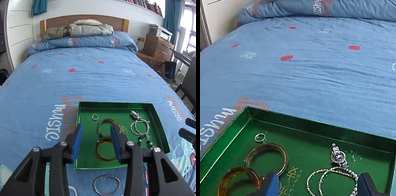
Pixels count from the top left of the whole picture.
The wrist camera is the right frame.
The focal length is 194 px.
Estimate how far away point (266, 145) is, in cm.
33.1
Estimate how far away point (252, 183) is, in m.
0.287
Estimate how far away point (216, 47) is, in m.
0.863
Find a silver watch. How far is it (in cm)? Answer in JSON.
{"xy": [339, 155], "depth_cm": 29.9}
